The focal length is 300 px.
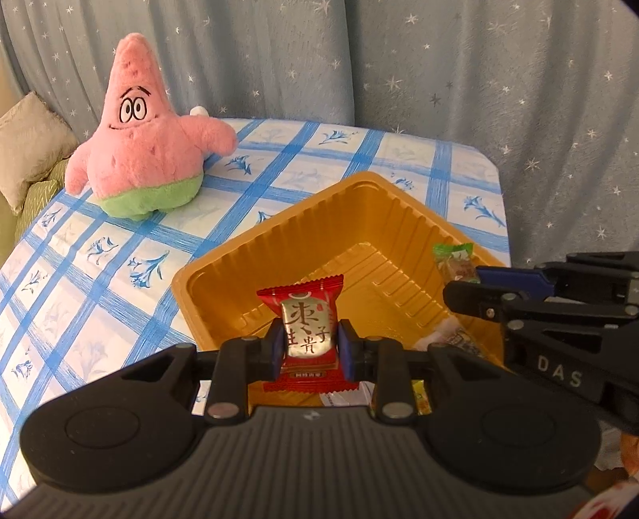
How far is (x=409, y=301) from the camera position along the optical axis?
0.258 meters

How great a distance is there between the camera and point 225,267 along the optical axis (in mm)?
235

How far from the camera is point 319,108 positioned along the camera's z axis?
1.592 ft

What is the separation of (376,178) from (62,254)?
47.0cm

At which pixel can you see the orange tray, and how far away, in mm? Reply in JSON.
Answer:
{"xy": [224, 263], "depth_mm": 232}

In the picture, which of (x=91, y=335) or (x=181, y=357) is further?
(x=91, y=335)

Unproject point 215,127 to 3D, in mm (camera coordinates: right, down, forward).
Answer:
(-120, -157, 339)

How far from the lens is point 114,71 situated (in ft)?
0.836

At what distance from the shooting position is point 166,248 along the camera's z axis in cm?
33.3

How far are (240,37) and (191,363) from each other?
67.7cm

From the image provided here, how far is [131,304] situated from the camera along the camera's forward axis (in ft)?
0.937

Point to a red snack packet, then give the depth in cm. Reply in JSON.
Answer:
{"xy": [304, 335], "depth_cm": 14.0}

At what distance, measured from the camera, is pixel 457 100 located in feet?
1.348

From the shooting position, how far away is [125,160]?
0.914 feet

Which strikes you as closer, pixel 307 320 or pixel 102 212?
pixel 307 320

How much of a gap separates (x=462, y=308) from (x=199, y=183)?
344 millimetres

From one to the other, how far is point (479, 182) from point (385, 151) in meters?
0.149

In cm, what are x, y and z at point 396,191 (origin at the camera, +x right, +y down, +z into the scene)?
(7.9, -5.7, 26.2)

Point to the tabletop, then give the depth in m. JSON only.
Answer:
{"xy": [100, 255], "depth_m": 0.338}
